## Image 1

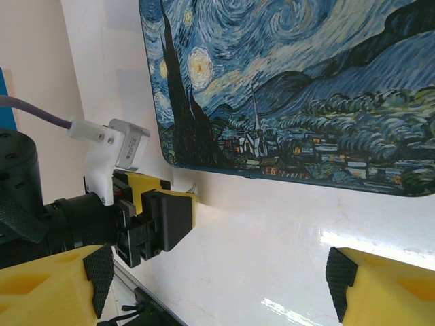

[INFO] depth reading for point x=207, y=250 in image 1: 325mm.
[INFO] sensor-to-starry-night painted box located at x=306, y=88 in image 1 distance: 105mm.
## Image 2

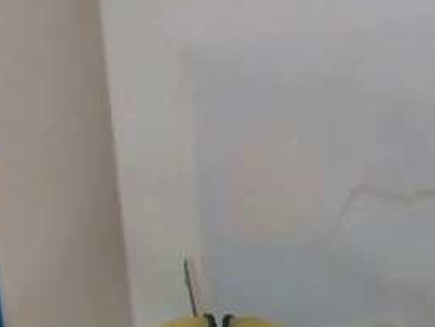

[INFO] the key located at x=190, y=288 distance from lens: 549mm.
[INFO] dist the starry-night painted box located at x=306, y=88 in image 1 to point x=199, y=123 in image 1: 73mm.
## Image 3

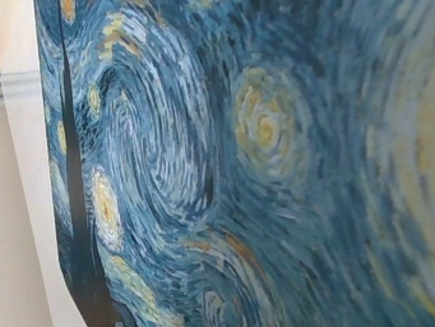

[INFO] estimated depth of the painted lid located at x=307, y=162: 62mm.
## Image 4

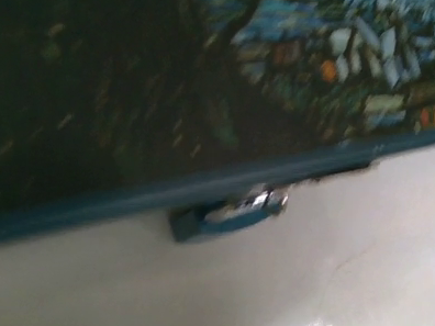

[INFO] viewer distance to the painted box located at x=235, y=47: 63mm.
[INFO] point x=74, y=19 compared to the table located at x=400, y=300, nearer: Point x=74, y=19.
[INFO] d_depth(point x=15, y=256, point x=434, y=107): 37mm.
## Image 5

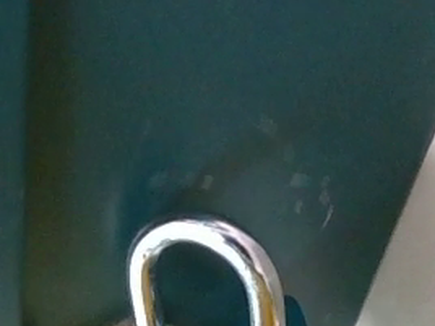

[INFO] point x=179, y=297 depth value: 89mm.
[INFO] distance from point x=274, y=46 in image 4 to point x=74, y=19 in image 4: 28mm.
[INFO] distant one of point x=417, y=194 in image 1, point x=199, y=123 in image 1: Point x=199, y=123 in image 1.
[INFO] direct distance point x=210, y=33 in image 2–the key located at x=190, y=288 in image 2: 221mm.
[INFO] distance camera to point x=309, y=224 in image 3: 63mm.
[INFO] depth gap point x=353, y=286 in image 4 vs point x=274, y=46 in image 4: 80mm.
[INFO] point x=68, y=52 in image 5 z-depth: 66mm.
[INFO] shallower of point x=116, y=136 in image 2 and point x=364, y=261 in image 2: Point x=364, y=261 in image 2.
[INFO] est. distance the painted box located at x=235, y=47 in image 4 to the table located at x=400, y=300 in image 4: 129mm.
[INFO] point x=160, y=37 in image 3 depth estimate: 90mm.
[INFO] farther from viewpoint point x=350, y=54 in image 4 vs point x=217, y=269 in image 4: Point x=217, y=269 in image 4.
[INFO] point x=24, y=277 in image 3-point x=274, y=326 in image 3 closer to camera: Point x=274, y=326 in image 3.
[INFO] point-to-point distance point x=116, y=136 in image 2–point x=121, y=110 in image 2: 39mm.
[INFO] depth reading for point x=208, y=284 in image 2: 513mm.
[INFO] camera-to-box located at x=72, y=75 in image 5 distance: 67mm.
